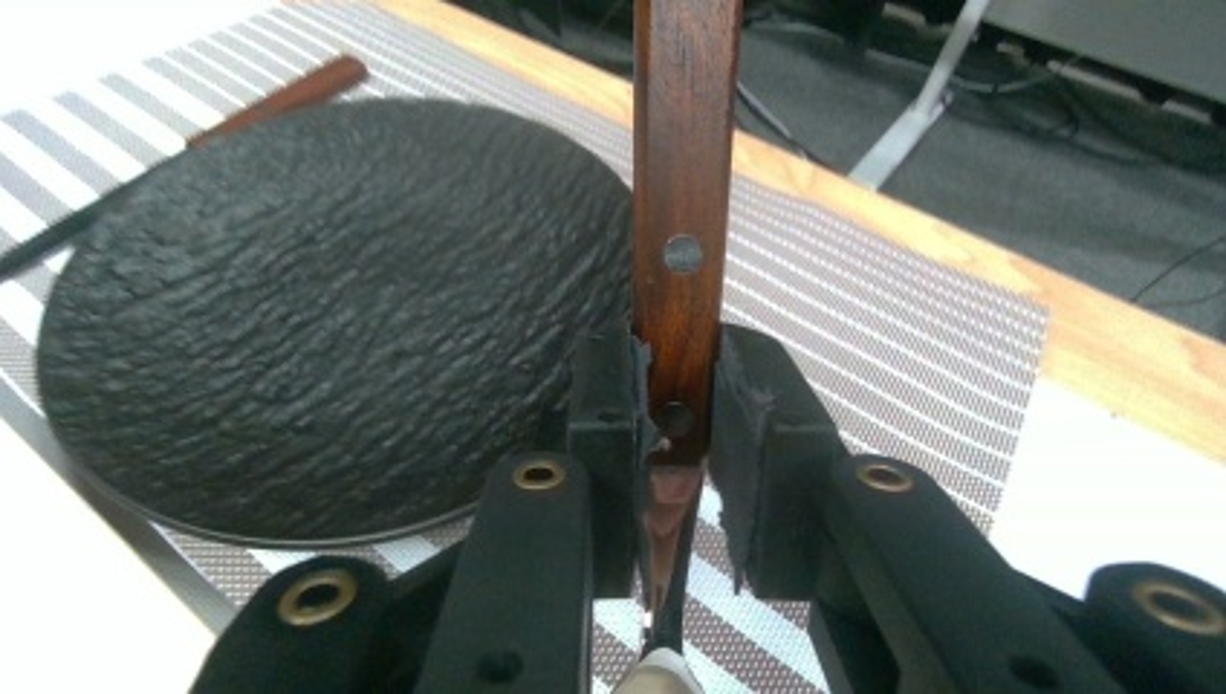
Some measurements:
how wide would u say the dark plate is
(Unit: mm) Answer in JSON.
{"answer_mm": 180}
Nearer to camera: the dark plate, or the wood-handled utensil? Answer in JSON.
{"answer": "wood-handled utensil"}
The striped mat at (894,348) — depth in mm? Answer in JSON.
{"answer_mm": 250}
